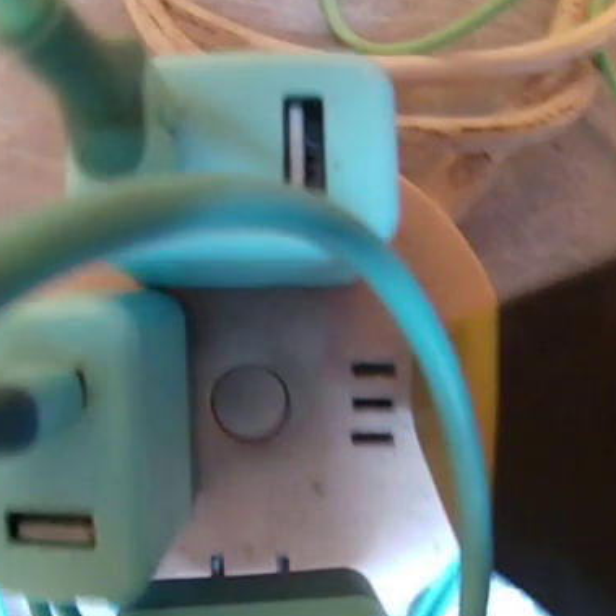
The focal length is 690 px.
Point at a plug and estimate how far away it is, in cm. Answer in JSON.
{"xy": [77, 517], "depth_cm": 8.3}
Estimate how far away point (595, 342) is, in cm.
6.9
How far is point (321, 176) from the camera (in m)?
0.078
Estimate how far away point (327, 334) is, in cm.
12.0
